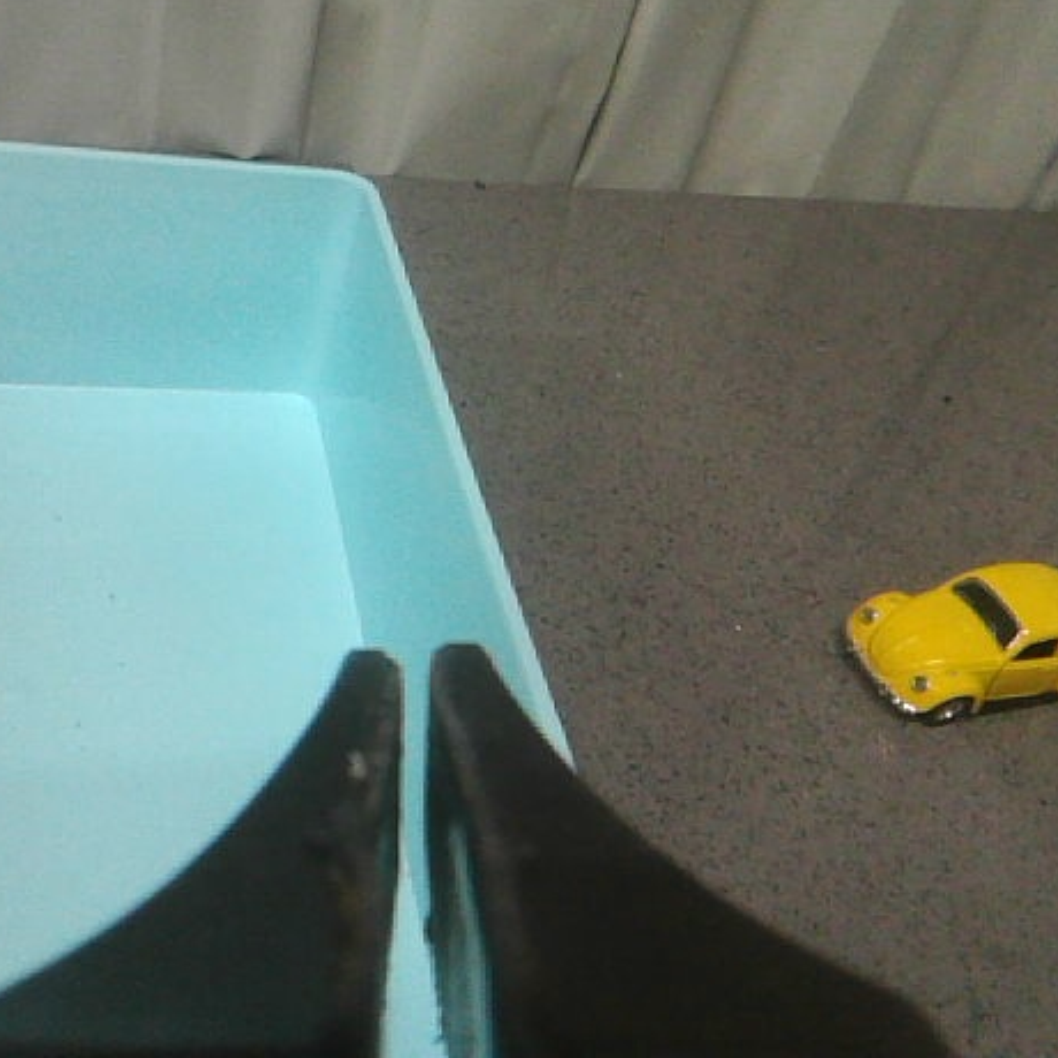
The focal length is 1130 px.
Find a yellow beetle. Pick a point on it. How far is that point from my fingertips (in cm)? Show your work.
Where the fingertips would meet: at (409, 782), depth ≈ 11.6 cm
Yellow beetle: at (1013, 633), depth ≈ 40.4 cm
Forward = object depth - fingertip depth = 40.4 - 11.6 = 28.8 cm
Right of the fingertips ≈ 21.2 cm
Down from the fingertips ≈ 2.8 cm
Total distance = √(forward² + right² + down²) = √(28.8² + 21.2² + 2.8²) = 35.9 cm
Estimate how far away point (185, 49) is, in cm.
57.1
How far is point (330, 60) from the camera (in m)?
0.609
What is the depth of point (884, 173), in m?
0.739
